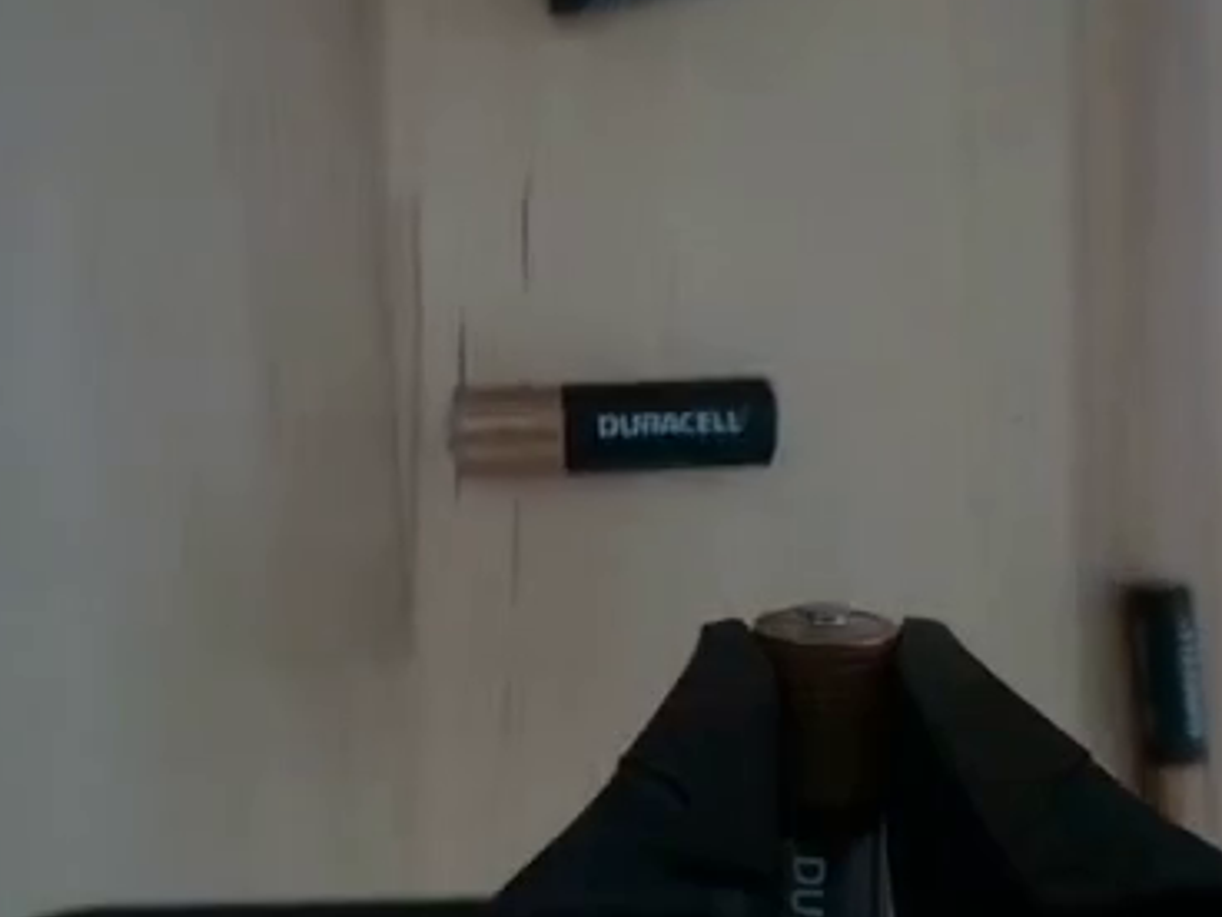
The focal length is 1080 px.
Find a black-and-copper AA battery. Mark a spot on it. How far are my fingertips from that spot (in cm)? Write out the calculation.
Where the fingertips would meet: pixel (802, 669), depth ≈ 10.9 cm
Black-and-copper AA battery: pixel (685, 423), depth ≈ 15.8 cm
Ahead = object depth − fingertip depth = 15.8 − 10.9 = 4.9 cm
Right of the fingertips ≈ -1.2 cm
Down from the fingertips ≈ -2.8 cm
Straight-line distance = √(ahead² + right² + down²) = √(4.9² + (-1.2)² + (-2.8)²) = 5.8 cm
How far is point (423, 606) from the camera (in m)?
0.17
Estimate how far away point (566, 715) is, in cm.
16.9
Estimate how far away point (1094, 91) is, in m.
0.18
